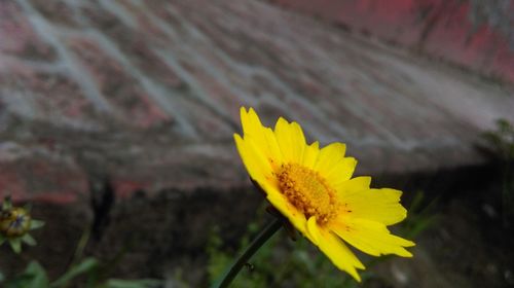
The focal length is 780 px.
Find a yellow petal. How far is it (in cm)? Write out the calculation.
Location: (371, 237)
Endpoints: (331, 224), (411, 254)
Size in pixels = sqrt((411 - 331)**2 + (254 - 224)**2) = 85 px
Real size ~ 1.8 cm
Distance = focal length * real size / size in pixels = 780 * 1.8 / 85 = 16.5 cm
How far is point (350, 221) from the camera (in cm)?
17.7
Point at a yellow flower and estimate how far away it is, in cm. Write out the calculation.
Location: (321, 191)
Endpoints: (241, 119), (411, 255)
Size in pixels = sqrt((411 - 241)**2 + (255 - 119)**2) = 218 px
Real size ~ 4.9 cm
Distance = focal length * real size / size in pixels = 780 * 4.9 / 218 = 17.5 cm
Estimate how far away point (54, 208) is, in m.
0.27
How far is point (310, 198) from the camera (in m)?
0.17
